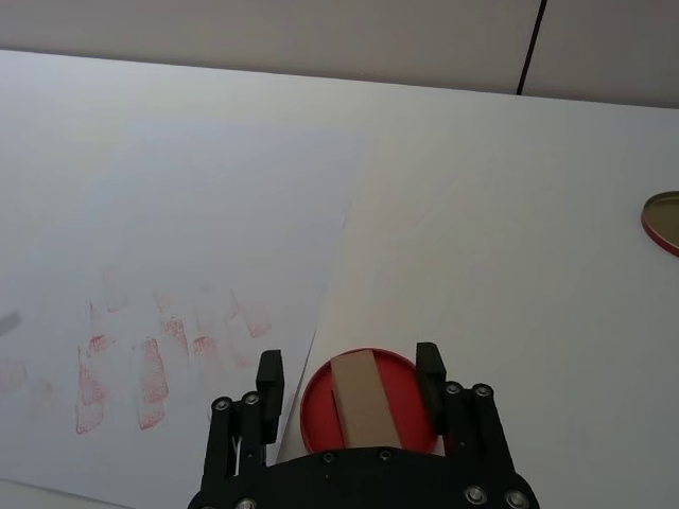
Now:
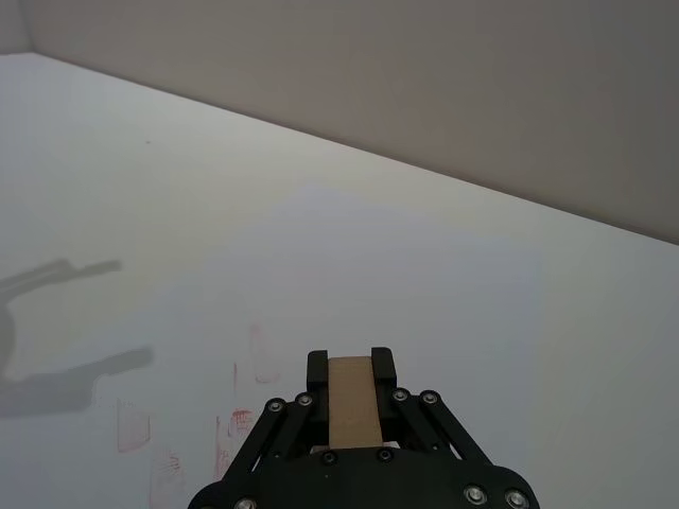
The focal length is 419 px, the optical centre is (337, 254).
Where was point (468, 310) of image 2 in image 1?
[300, 206]
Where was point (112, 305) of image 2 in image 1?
out of view
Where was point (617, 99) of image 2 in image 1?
out of view
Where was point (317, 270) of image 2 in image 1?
[167, 206]
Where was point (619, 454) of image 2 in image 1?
[407, 289]
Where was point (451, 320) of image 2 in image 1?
[285, 219]
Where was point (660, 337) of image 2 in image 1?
[459, 187]
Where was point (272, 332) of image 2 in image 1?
[129, 271]
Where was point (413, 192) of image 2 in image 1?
[255, 105]
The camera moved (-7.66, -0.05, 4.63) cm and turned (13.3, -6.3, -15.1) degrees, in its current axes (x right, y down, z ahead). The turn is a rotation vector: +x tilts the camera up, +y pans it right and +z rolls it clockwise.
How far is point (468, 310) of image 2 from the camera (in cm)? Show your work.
Match in image 1: (300, 206)
Lens distortion: small
Without the rotation = (300, 206) rotated by (-13.3, 6.3, 15.1) degrees = (347, 301)
Disparity in x = 347 − 468 = -121 px
Pixels from centre = 347 − 337 = 10 px
Depth = (focal length × move right − pixels from centre × move ahead) ÷ disparity = (419 × (-7.66) − 10 × 4.63) ÷ (-121) = (-3209.54 − 46.3) ÷ (-121) = -3255.84 ÷ (-121) = 26.9 cm
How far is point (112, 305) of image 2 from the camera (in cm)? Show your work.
Match in image 1: out of view, so can't triangulate
Depth by eye ≈ 23.7 cm
